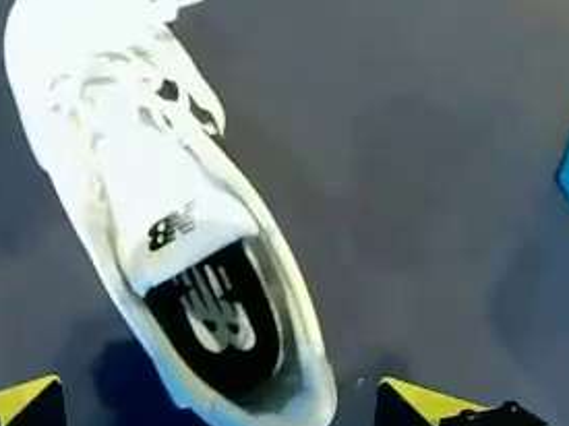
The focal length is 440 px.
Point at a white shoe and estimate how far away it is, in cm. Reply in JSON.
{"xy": [189, 255], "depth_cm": 15.6}
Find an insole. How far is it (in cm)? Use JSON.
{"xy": [218, 317], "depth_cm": 21.7}
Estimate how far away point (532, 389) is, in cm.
28.2
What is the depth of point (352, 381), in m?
0.268
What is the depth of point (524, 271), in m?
0.289
